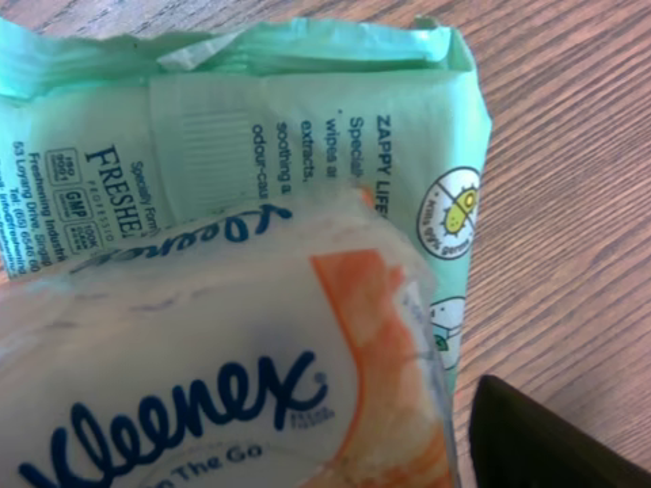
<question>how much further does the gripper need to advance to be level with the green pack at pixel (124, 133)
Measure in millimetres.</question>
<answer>approx. 71 mm</answer>
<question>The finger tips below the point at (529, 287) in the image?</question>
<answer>yes</answer>
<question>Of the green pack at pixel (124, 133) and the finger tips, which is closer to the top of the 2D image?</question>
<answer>the green pack at pixel (124, 133)</answer>
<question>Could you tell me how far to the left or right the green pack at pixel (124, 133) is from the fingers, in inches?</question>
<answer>1.8 in left</answer>
